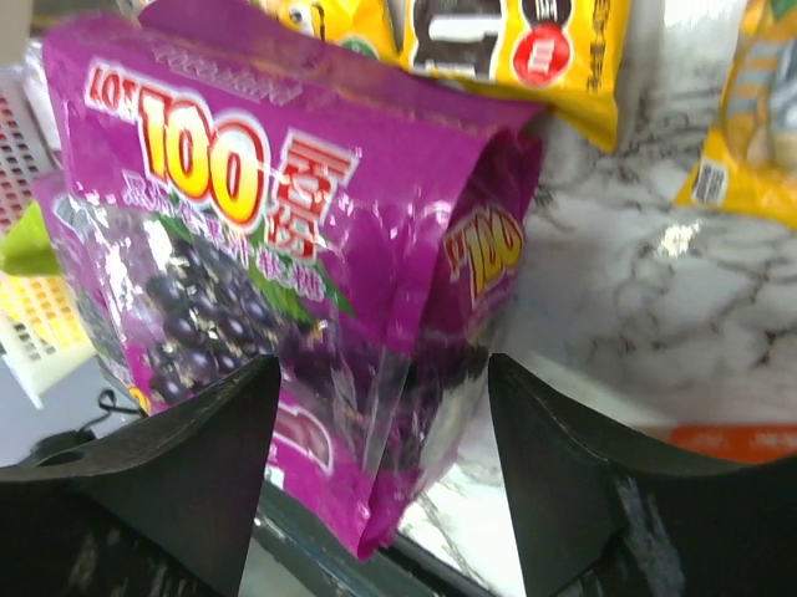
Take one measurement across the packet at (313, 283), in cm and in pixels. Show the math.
Actual size ≈ 13.0 cm
Edges: (80, 201), (486, 345)
Apparent size = sqrt((486 - 80)^2 + (345 - 201)^2) = 431 px
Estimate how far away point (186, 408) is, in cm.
10.0
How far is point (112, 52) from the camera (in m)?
0.122
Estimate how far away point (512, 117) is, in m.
0.112
